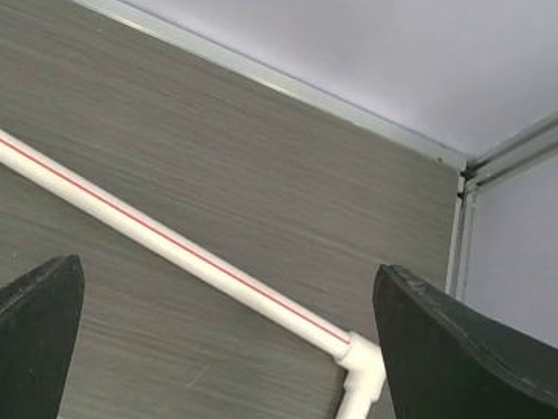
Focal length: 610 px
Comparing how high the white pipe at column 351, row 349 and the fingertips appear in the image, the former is lower.
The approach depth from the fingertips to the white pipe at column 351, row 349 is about 17.6 cm.
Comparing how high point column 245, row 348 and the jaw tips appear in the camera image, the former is lower.
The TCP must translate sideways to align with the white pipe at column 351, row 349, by 11.0 cm to the right.
